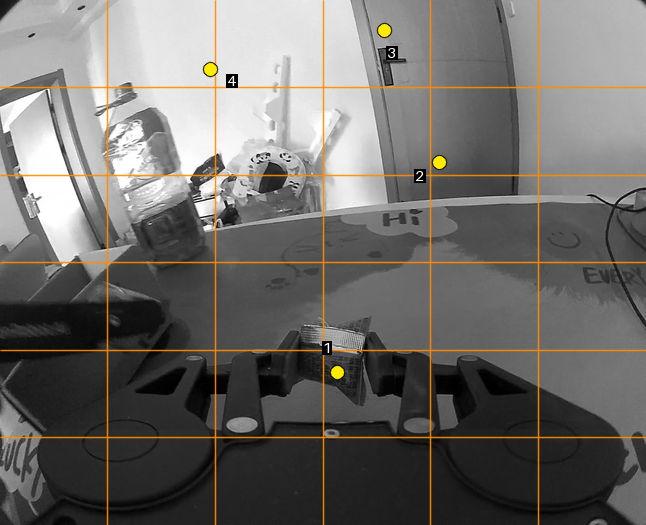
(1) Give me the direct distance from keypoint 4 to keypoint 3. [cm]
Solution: Approx. 111 cm.
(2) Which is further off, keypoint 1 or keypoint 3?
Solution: Keypoint 3.
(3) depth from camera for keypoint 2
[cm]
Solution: Approx. 167 cm.
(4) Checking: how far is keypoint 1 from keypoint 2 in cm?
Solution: Approx. 181 cm.
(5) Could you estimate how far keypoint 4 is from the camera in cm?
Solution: Approx. 153 cm.
